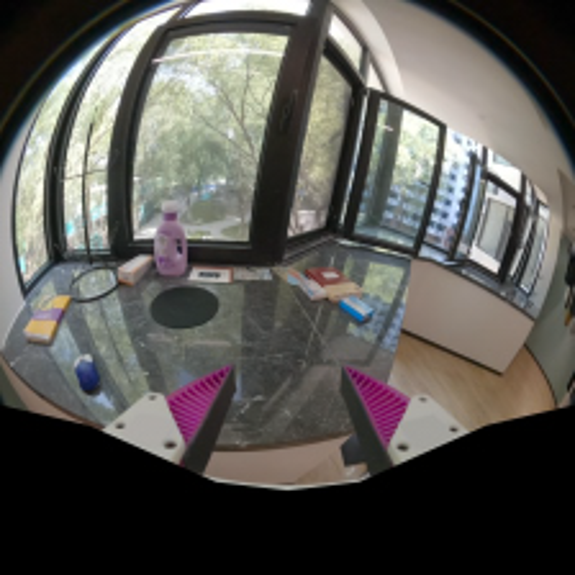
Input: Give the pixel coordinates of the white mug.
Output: Not in this picture
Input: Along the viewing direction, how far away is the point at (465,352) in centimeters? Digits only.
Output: 179
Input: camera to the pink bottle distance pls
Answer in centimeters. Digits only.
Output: 70
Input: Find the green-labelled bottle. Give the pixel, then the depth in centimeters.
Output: Not in this picture
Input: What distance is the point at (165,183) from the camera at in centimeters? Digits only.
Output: 72
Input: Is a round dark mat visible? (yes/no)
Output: Yes
